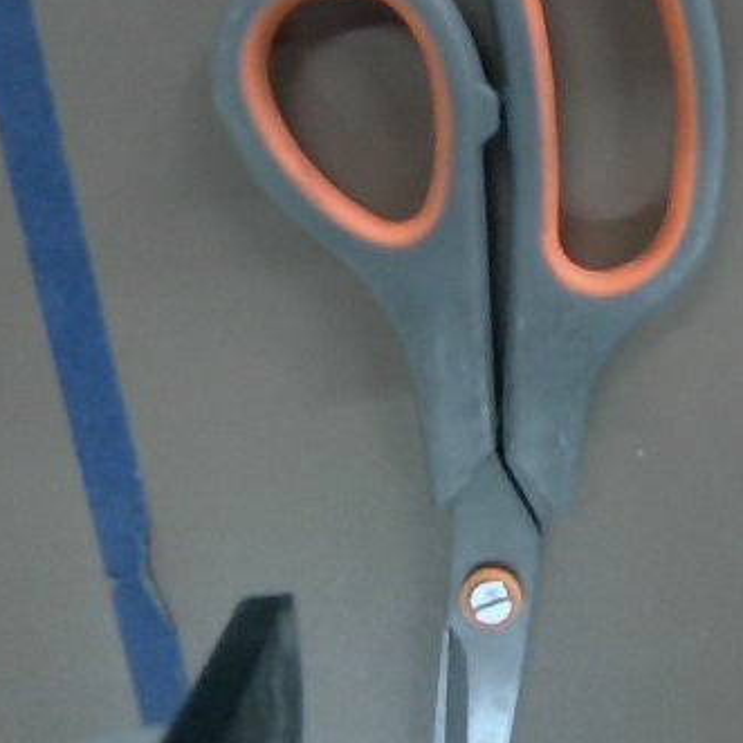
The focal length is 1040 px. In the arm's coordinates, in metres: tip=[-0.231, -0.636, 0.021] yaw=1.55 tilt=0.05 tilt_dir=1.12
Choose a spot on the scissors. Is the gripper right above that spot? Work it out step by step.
Scissors: at (503, 452)
Where the gripper would land: (584, 554)
Error right in the image ≈ -0.014 m
Error up in the image ≈ 0.022 m
Image right, in the arm's axes = (cos(yaw), sin(yaw)) = (cos(1.55), sin(1.55)) = (0.021, 1.000)
Image up, in the arm's axes = (-sin(yaw), cos(yaw)) = (-1.000, 0.021)
Move = error right · image right + error up · image up = -0.014 · (0.021, 1.000) + 0.022 · (-1.000, 0.021) = (-0.022, -0.014) m
Target = tip + move = (-0.231, -0.636) + (-0.022, -0.014) = (-0.253, -0.650) m
Length of the move = √((-0.022)² + (-0.014)²) = 0.026 m
Lined up (within 0.02 m)? 0.026 ≥ 0.02, so no
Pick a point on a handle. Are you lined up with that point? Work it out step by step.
Handle: at (569, 313)
Where the gripper would land: (584, 554)
Error right in the image ≈ -0.003 m
Error up in the image ≈ 0.045 m
Image right, in the arm's axes = (cos(yaw), sin(yaw)) = (cos(1.55), sin(1.55)) = (0.021, 1.000)
Image up, in the arm's axes = (-sin(yaw), cos(yaw)) = (-1.000, 0.021)
Move = error right · image right + error up · image up = -0.003 · (0.021, 1.000) + 0.045 · (-1.000, 0.021) = (-0.045, -0.002) m
Target = tip + move = (-0.231, -0.636) + (-0.045, -0.002) = (-0.276, -0.638) m
Length of the move = √((-0.045)² + (-0.002)²) = 0.045 m
Lined up (within 0.02 m)? 0.045 ≥ 0.02, so no
